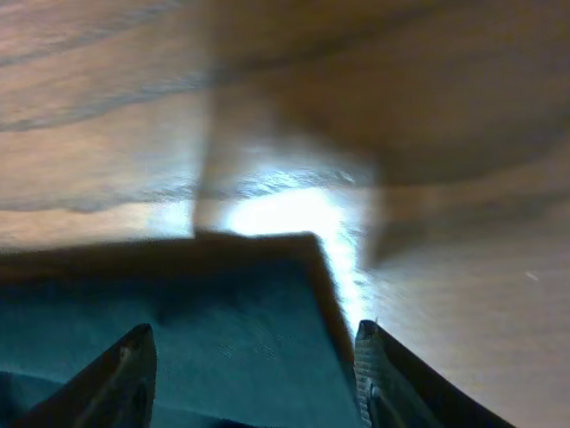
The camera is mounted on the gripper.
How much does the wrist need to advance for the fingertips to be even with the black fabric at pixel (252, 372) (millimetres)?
20 mm
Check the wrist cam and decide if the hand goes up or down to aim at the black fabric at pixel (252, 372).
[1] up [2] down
2
